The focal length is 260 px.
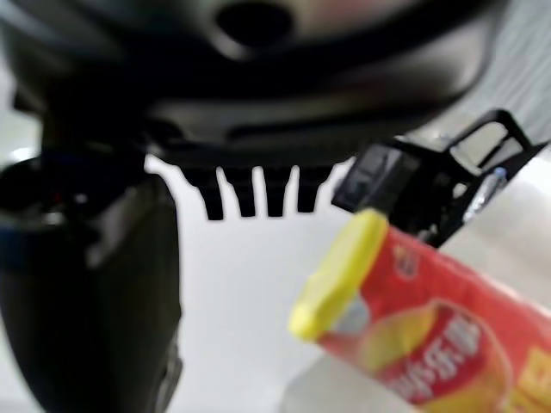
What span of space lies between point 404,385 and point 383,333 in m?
0.023

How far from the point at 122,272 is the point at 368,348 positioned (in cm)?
9.5

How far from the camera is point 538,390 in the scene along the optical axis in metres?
0.090

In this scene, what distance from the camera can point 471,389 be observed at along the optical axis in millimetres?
96

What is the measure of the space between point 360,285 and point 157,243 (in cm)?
7.6

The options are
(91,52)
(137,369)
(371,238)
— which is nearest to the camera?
(91,52)

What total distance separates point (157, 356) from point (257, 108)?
0.082 m

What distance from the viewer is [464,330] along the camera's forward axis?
9.4 centimetres

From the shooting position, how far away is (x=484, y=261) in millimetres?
332

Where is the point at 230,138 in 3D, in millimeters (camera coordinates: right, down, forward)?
(-11, -19, 63)

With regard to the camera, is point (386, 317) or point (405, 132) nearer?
point (405, 132)

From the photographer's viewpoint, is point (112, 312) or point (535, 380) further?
point (535, 380)

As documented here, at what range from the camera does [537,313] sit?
0.095 metres

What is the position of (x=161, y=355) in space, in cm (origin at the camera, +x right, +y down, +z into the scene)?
(-3.8, 4.7, 8.7)

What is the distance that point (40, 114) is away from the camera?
5.9 cm

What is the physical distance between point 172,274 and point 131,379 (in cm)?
3.1

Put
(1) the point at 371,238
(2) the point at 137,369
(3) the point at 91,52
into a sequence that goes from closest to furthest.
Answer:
(3) the point at 91,52, (2) the point at 137,369, (1) the point at 371,238

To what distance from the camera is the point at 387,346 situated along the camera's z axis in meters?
0.103

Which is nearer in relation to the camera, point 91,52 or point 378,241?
point 91,52

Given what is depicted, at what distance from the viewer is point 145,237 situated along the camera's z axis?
70 millimetres

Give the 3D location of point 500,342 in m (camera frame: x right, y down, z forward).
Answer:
(0.081, 0.045, 0.092)

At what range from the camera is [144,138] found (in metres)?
0.062

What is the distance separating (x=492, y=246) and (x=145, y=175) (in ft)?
1.370
